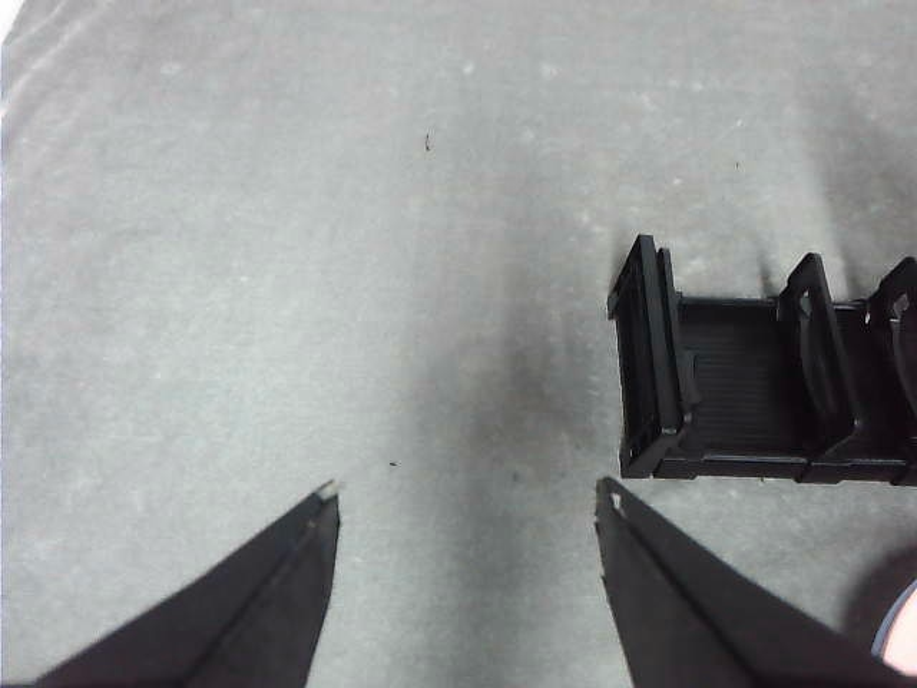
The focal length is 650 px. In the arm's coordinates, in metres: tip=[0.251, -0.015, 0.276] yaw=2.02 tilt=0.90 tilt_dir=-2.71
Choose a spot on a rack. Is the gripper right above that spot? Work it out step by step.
Rack: at (717, 379)
Spot straight below the gripper: (462, 654)
Gap right in the image ~ 0.159 m
Gap up in the image ~ 0.152 m
Image right, in the arm's axes = (cos(yaw), sin(yaw)) = (cos(2.02), sin(2.02)) = (-0.434, 0.901)
Image up, in the arm's axes = (-sin(yaw), cos(yaw)) = (-0.901, -0.434)
Move = gap right * image right + gap up * image up = 0.159 * (-0.434, 0.901) + 0.152 * (-0.901, -0.434) = (-0.206, 0.077) m
Goal = tip + move = (0.251, -0.015) + (-0.206, 0.077) = (0.045, 0.062) m
Distance to move = sqrt((-0.206)**2 + 0.077**2) = 0.220 m
Lined up (within 0.02 m)? 0.220 >= 0.02, so no
